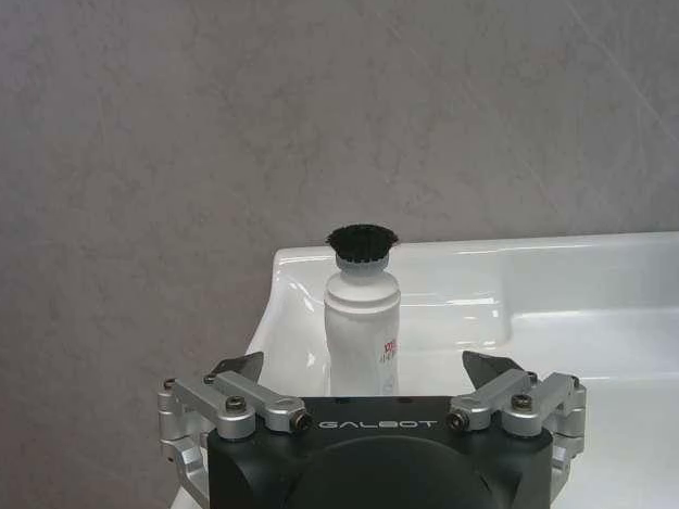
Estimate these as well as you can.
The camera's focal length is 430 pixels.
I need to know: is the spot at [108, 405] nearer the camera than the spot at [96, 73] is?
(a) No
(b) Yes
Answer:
a
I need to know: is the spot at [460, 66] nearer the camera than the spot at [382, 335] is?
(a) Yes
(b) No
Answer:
b
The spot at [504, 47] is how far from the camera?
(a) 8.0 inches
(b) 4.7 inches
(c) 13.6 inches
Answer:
c
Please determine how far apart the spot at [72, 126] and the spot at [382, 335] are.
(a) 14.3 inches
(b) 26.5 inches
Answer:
a
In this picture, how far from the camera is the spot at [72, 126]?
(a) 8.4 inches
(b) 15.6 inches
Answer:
b
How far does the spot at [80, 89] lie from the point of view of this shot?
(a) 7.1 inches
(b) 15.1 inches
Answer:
b
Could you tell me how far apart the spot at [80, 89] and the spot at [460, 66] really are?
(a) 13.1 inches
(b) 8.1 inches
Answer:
a
